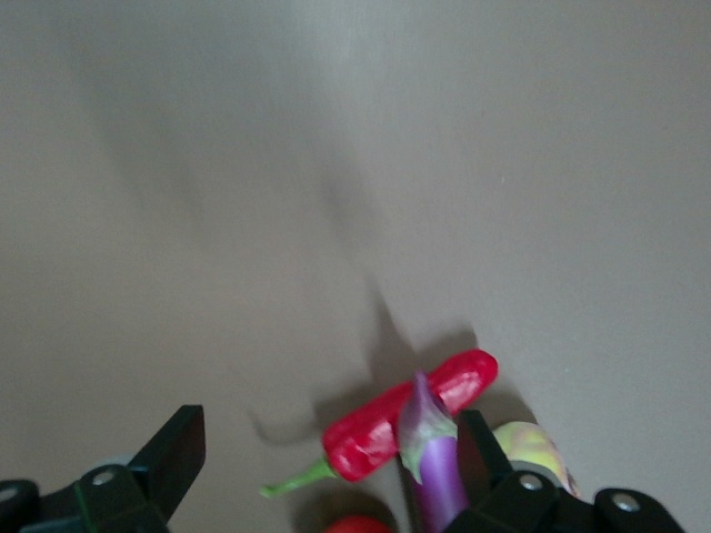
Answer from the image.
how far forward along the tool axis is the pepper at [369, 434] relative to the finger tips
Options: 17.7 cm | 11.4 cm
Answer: 11.4 cm
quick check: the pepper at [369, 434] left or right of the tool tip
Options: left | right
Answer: right
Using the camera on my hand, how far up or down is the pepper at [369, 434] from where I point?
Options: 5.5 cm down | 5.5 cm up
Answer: 5.5 cm down
